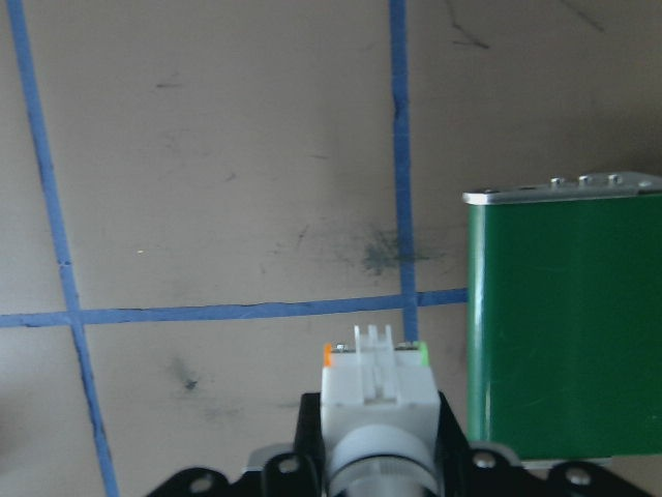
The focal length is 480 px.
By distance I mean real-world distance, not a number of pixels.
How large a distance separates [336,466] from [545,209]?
171 mm

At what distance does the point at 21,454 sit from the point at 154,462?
9.9 centimetres

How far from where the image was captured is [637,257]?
24.0 cm

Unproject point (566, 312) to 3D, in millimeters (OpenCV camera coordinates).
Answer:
(119, 34, 247)

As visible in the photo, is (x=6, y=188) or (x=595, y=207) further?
(x=6, y=188)

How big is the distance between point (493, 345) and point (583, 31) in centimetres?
19.1

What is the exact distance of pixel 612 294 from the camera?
0.804ft

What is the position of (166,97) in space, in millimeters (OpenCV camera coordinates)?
(-104, -90, 291)

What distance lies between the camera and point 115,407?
339mm

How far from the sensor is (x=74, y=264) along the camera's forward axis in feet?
1.035

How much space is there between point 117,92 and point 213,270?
12.4 centimetres

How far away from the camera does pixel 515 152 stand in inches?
11.65

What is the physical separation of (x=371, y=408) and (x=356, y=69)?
0.220m

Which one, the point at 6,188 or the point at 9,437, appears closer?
the point at 6,188

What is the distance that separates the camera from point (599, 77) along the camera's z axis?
0.285m

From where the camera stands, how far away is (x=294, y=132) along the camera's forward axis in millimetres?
295

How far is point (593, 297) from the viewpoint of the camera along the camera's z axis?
0.245 meters

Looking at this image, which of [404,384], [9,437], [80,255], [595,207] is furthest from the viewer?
[9,437]

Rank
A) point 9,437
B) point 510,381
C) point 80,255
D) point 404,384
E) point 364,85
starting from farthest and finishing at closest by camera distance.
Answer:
point 9,437 → point 80,255 → point 364,85 → point 510,381 → point 404,384

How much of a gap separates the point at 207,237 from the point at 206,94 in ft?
0.291

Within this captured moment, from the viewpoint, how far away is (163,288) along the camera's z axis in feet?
1.045

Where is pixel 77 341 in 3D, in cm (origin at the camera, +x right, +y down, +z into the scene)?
(-17.9, 6.6, 32.8)

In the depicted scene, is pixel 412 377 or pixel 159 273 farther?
pixel 159 273
